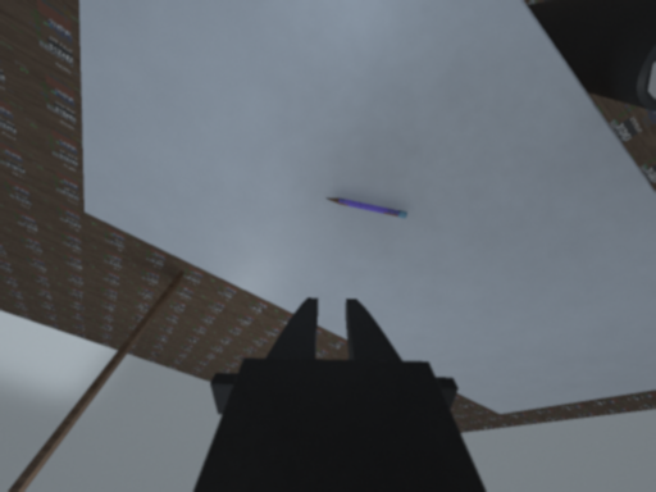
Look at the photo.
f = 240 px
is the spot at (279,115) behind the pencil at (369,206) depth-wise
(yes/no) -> no
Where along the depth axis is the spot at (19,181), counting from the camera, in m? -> 1.624
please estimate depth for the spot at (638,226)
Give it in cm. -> 31.1
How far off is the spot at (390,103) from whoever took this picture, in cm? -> 25.5
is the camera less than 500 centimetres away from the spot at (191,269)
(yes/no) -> yes
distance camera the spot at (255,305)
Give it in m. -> 2.271
